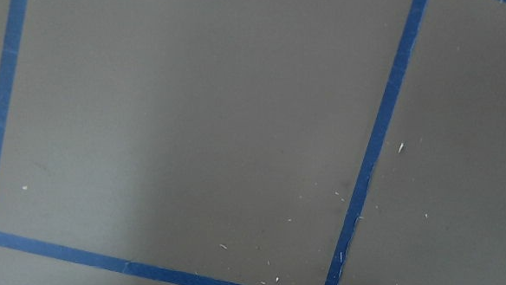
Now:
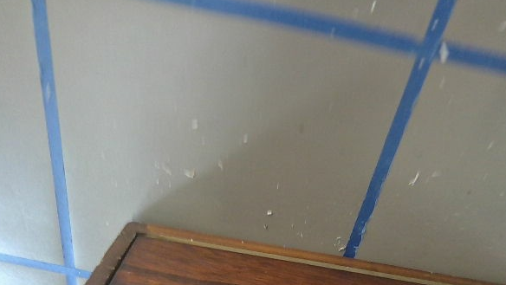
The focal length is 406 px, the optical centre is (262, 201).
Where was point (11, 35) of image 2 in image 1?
out of view
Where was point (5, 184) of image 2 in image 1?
out of view
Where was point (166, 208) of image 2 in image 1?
out of view
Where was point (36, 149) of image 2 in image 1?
out of view
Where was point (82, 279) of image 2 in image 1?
out of view
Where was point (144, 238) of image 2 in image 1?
out of view
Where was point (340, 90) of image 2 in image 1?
out of view
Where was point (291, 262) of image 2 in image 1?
out of view
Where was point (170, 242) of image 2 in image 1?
out of view
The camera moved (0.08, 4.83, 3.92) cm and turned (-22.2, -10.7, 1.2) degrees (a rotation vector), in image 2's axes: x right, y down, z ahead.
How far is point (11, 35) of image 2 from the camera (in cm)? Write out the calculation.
Match in image 1: out of view, so can't triangulate
Depth by eye: about 26.1 cm
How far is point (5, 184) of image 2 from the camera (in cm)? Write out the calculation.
Match in image 1: out of view, so can't triangulate
Depth by eye: about 32.6 cm
